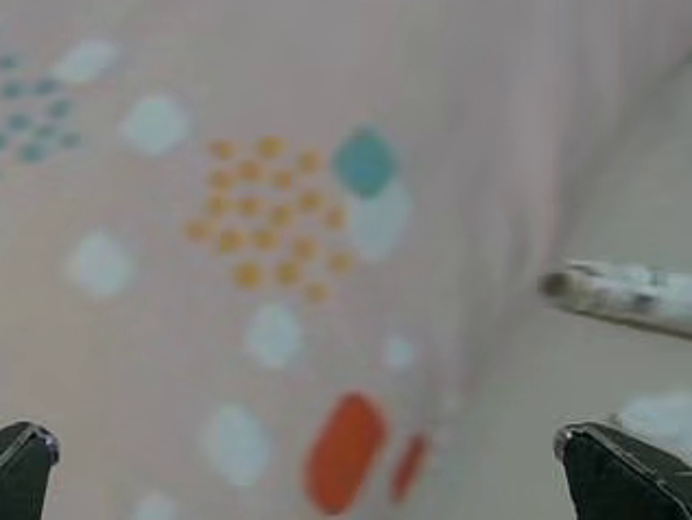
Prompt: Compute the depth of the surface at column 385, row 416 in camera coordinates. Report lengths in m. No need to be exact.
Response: approximately 0.28 metres

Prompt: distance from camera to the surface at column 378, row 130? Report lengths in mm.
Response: approximately 306 millimetres

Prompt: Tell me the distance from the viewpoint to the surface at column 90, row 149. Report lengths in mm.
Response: approximately 262 millimetres

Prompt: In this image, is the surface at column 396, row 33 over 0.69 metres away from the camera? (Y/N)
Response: N

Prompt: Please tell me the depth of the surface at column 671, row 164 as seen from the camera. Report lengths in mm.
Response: approximately 456 millimetres

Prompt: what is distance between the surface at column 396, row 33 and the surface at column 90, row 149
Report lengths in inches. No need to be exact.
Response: approximately 5 inches

